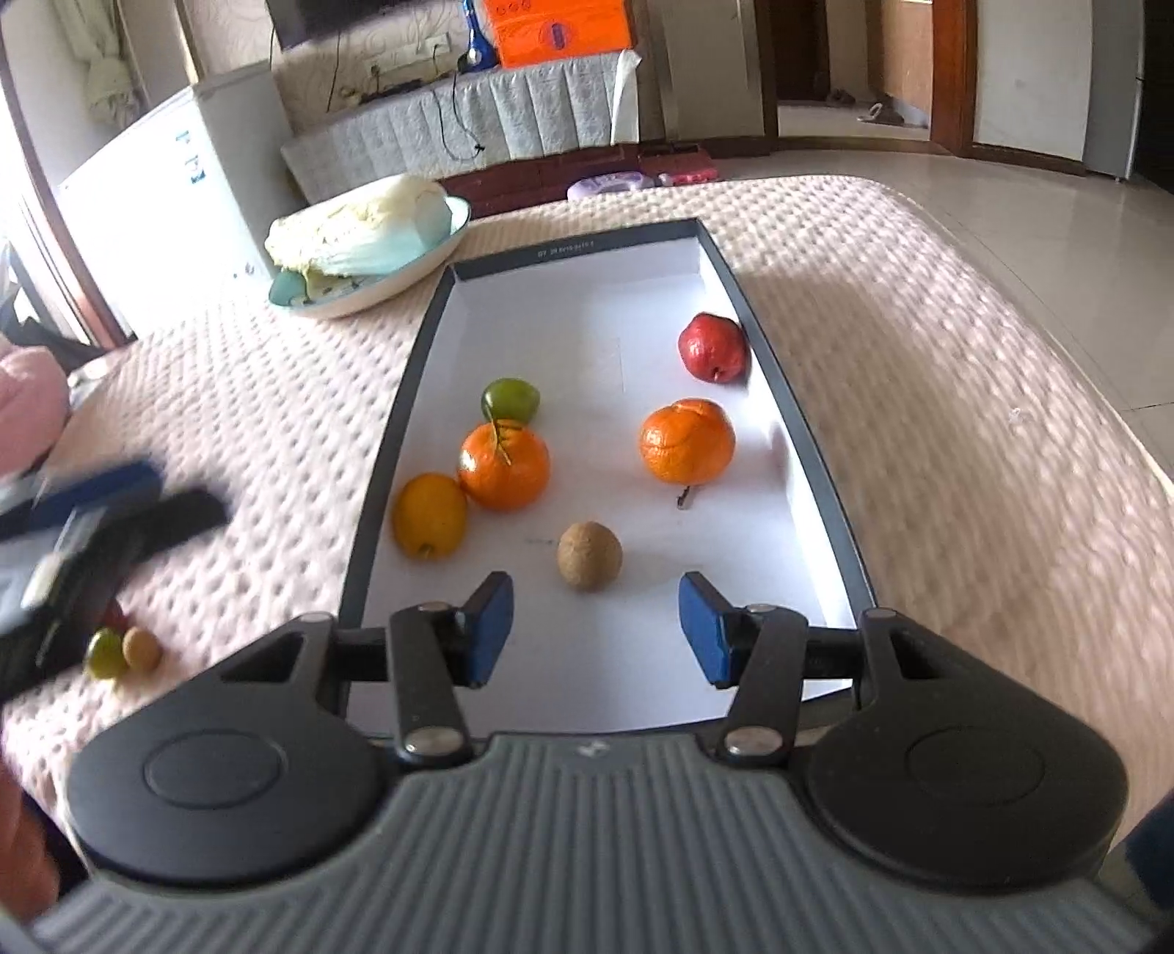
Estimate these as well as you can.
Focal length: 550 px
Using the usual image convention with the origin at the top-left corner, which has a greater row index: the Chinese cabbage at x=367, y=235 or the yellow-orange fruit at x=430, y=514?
the yellow-orange fruit
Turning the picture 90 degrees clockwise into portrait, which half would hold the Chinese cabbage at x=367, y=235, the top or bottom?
top
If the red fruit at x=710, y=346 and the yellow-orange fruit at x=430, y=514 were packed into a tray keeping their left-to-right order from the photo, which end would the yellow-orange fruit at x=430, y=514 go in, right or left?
left
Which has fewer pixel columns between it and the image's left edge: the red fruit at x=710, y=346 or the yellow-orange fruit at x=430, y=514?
the yellow-orange fruit
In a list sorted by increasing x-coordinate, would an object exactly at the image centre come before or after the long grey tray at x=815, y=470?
before
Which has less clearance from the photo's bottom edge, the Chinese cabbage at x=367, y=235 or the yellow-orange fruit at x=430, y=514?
the yellow-orange fruit
